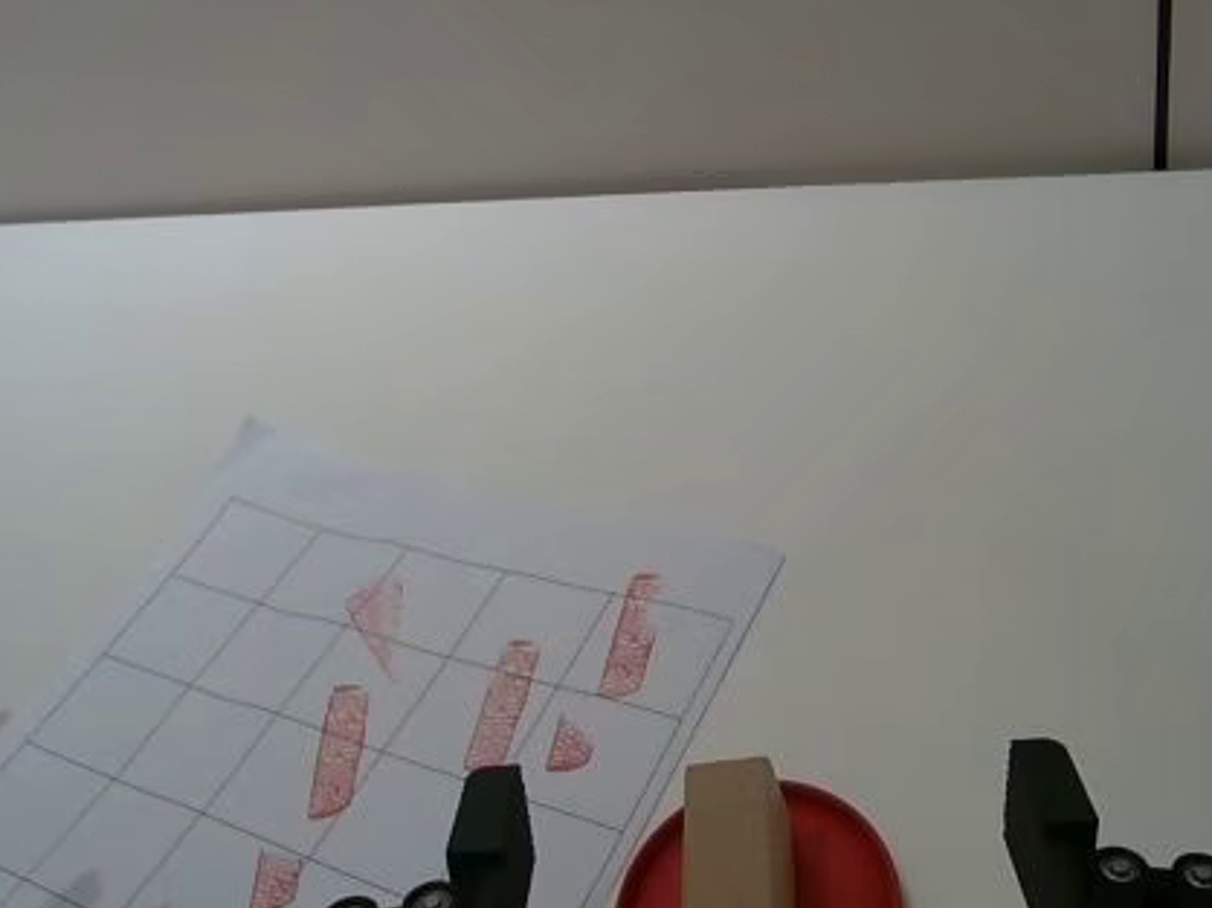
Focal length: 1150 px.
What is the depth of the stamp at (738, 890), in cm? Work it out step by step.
Actual span ≈ 2.2 cm
Opposite edges: (682, 893), (792, 888)
Span in pixels = √((792 - 682)² + (893 - 888)²) = 110 px
Depth = focal length × actual span / span in pixels = 1150 × 2.2 / 110 = 23.0 cm
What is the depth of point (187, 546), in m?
0.38
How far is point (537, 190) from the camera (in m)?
0.48
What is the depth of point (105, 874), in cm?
29.9
